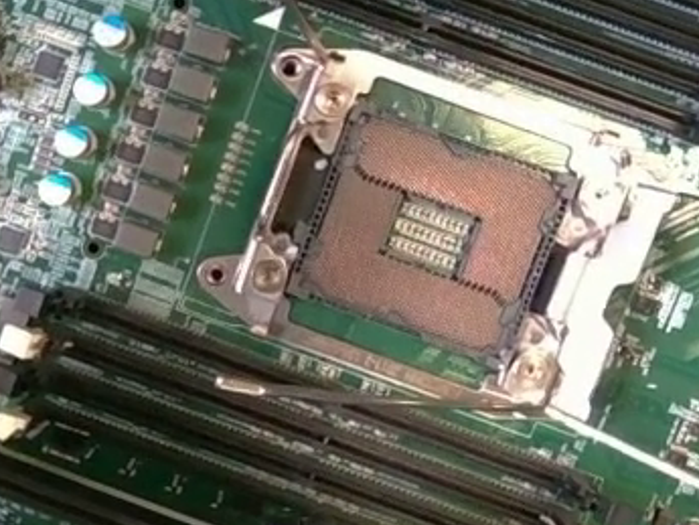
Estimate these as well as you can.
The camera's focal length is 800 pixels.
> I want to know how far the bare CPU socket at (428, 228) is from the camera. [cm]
21 cm
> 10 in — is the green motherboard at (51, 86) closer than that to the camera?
yes
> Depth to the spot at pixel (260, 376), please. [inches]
8 in
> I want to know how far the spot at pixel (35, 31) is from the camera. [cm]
19 cm
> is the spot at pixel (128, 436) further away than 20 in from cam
no
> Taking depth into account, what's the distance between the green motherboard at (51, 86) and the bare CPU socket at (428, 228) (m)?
0.10 m
